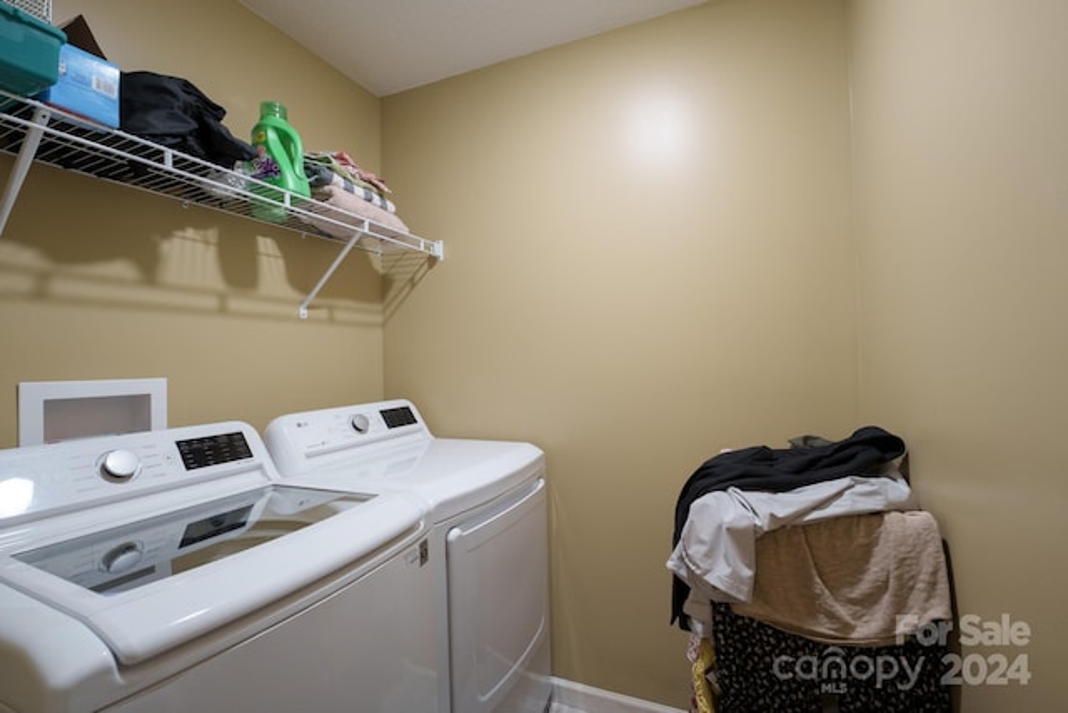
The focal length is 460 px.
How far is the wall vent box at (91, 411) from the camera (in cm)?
119.5
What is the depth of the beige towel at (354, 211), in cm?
159.0
